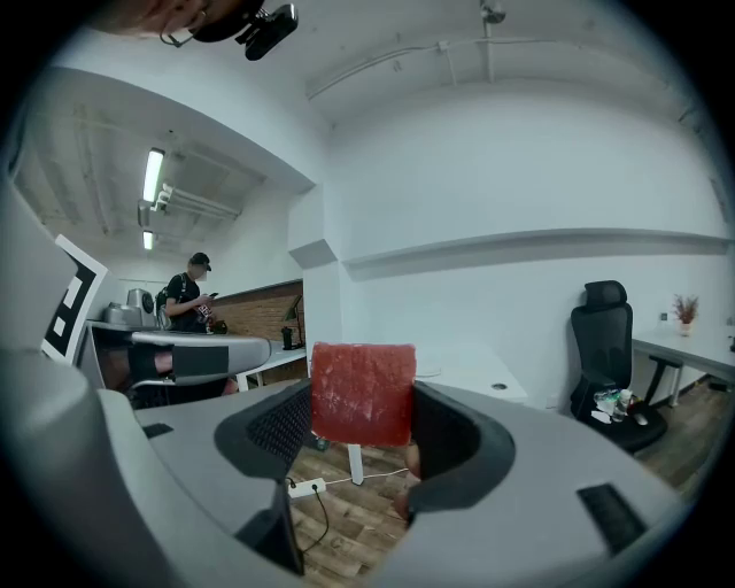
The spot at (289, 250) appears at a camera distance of 49.9 in.
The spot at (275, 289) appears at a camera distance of 72.9 in.
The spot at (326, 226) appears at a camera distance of 45.0 in.
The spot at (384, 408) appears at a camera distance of 3.8 in.
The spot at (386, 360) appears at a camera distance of 4.0 in.
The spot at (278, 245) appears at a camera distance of 66.0 in.
